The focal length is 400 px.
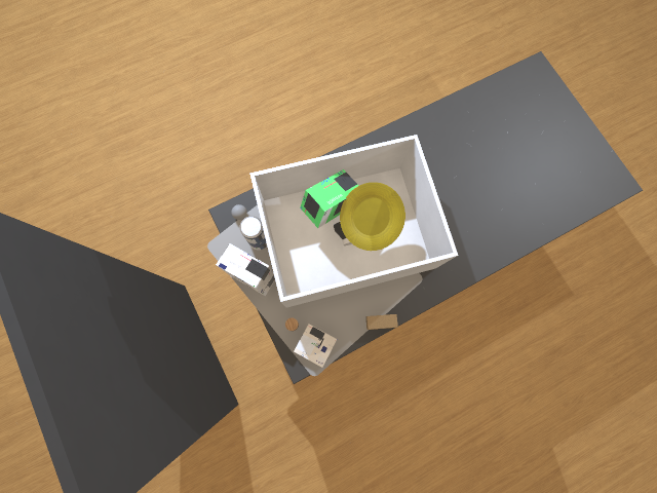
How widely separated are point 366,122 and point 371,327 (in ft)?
3.795

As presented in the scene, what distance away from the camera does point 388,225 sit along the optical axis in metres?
0.962

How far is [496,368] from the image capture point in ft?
5.278

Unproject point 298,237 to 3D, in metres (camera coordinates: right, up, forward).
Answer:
(-0.079, 0.023, 1.044)

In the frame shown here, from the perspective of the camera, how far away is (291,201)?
1.066 metres

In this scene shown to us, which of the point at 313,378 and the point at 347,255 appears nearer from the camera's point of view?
the point at 347,255

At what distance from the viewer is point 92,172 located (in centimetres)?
174.3

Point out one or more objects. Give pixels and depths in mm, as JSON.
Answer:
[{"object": "box", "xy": [326, 198], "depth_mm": 907}, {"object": "can", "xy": [254, 232], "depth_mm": 909}]

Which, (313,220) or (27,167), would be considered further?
(27,167)

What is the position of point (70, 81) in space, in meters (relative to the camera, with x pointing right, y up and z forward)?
(-1.193, 0.761, 1.838)

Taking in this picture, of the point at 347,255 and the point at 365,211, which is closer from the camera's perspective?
the point at 365,211

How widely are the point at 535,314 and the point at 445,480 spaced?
0.750 metres

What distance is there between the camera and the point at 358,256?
3.406 ft

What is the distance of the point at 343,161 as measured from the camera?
3.136 ft

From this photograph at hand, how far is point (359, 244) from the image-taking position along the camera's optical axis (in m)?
0.944

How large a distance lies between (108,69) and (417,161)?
1.658 metres

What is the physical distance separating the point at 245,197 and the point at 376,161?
0.358 meters

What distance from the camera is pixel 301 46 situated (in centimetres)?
191.7
